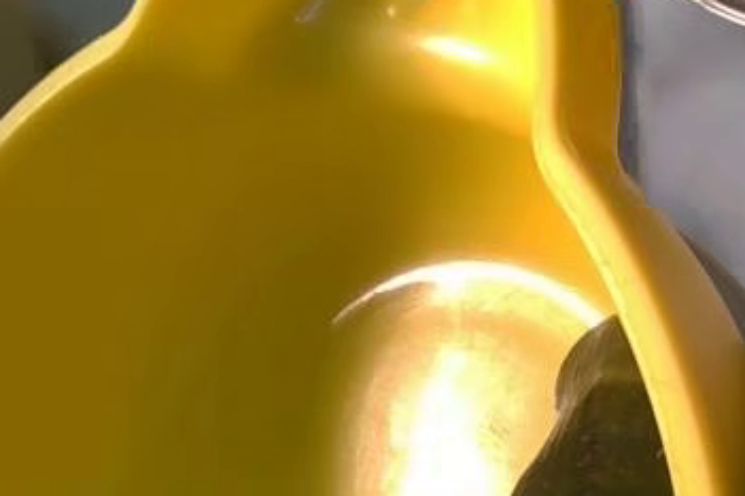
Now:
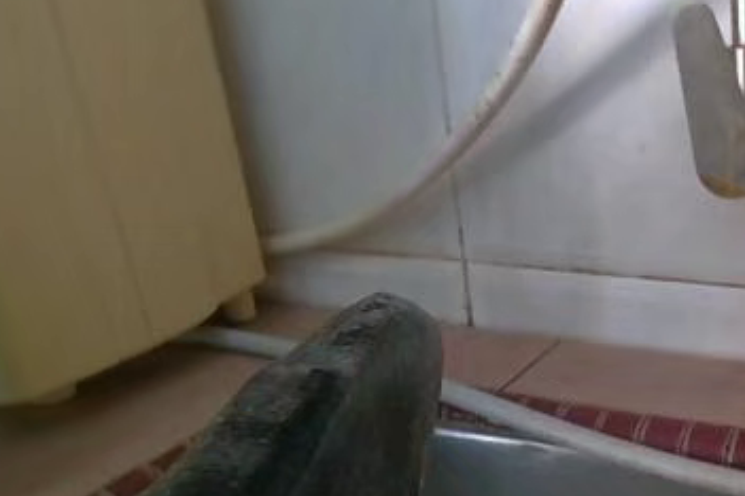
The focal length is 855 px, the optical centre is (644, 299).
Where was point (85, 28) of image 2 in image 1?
out of view
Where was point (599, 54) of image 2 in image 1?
hidden
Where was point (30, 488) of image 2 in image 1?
out of view
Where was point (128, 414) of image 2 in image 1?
out of view
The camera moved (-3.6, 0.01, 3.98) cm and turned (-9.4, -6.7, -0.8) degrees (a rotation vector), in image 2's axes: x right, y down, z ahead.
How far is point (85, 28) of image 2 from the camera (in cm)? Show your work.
Match in image 1: out of view, so can't triangulate
Estimated depth ~ 36.1 cm
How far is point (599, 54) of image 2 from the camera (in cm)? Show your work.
Match in image 1: hidden, so can't triangulate
Estimated depth ~ 38.6 cm
